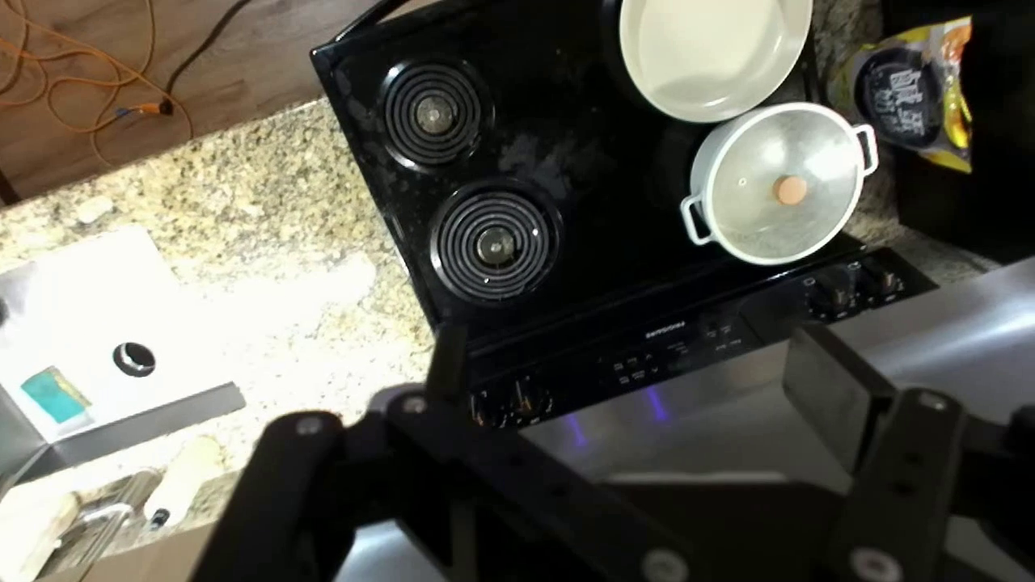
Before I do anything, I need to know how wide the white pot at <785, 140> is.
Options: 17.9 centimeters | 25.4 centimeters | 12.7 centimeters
25.4 centimeters
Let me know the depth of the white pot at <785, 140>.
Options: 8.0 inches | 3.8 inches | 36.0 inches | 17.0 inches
36.0 inches
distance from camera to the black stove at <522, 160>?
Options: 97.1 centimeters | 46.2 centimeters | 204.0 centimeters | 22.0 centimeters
97.1 centimeters
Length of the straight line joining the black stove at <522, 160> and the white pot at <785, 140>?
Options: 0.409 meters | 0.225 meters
0.409 meters
